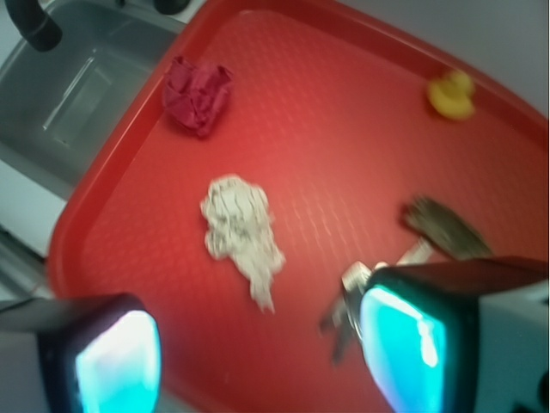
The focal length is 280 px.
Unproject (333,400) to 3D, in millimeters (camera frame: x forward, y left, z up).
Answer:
(172, -45, -120)

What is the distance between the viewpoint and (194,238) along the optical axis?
19.2cm

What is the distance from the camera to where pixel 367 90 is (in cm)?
21.1

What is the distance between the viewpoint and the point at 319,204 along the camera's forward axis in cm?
19.5

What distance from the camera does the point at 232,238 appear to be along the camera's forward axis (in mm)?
165

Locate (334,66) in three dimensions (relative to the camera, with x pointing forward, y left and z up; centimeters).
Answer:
(21.5, -5.7, 11.1)

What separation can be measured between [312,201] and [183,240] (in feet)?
0.30

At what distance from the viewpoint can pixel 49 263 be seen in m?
0.18

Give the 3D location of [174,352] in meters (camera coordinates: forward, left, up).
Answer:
(0.179, 0.056, -0.091)

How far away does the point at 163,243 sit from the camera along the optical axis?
192 mm

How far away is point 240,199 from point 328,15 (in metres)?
0.17

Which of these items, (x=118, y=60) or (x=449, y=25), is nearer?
(x=449, y=25)

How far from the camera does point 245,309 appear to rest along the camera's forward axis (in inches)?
7.22

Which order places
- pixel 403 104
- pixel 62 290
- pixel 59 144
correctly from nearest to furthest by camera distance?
pixel 62 290 < pixel 403 104 < pixel 59 144

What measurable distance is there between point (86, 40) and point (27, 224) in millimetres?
191

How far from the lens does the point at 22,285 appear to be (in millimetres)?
187

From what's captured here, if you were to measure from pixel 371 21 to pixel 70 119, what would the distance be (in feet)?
0.90

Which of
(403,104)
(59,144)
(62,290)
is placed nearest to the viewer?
(62,290)

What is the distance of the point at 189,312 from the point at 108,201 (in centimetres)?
9.7

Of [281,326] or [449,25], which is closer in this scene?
[281,326]

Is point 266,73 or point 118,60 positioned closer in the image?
point 266,73

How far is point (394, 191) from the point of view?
19.6cm

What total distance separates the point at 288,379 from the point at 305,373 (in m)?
0.01
